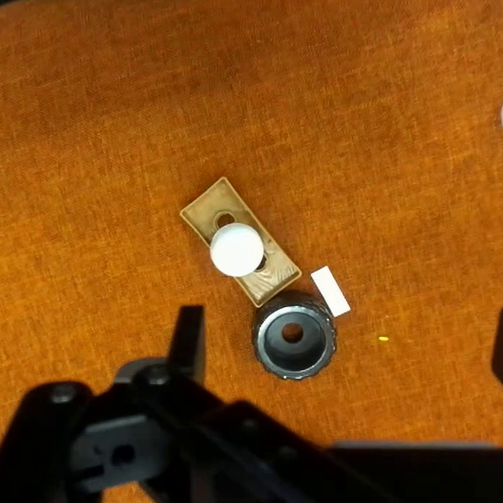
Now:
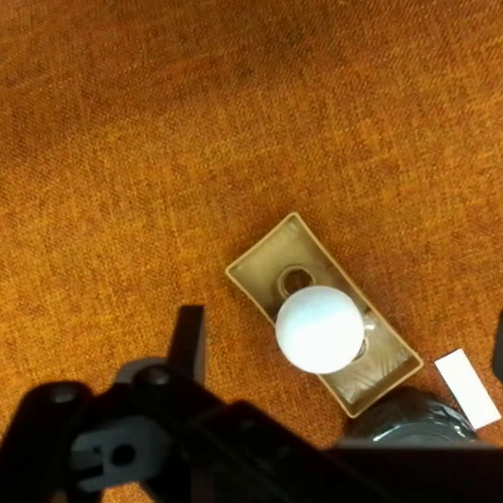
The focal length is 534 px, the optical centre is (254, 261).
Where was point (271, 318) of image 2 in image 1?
[209, 244]
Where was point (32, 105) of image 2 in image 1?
[52, 99]
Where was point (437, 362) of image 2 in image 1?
[312, 274]
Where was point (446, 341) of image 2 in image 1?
[318, 261]
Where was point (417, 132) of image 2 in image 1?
[303, 128]
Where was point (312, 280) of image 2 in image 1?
[234, 220]
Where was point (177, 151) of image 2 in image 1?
[150, 134]
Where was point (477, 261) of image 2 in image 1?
[337, 211]
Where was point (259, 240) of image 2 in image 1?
[202, 194]
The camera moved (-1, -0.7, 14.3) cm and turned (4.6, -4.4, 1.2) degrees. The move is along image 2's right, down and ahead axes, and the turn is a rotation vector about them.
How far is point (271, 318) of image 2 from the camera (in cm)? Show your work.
Match in image 1: (209, 244)
Lens distortion: small
Corrected for the turn = (209, 244) rotated by (-4.6, 4.4, -1.2) degrees = (250, 287)
Parallax in y = 287 - 318 = -31 px
Pixels from centre = 287 - 261 = 26 px
Depth = (focal length × move down - pixels from centre × move ahead) / parallax = (534 × (-0.7) - 26 × 14.3) / (-31) = (-373.8 - 371.8) / (-31) = -745.6 / (-31) = 24.1 cm
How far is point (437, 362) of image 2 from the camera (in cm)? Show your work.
Match in image 1: (312, 274)
Lens distortion: small
Corrected for the turn = (312, 274) rotated by (-4.6, 4.4, -1.2) degrees = (355, 316)
Parallax in x = 355 - 437 = -82 px
Pixels from centre = 355 - 254 = 101 px
Depth = (focal length × move right - pixels from centre × move ahead) / parallax = (534 × (-1) - 101 × 14.3) / (-82) = (-534 - 1444.3) / (-82) = -1978.3 / (-82) = 24.1 cm
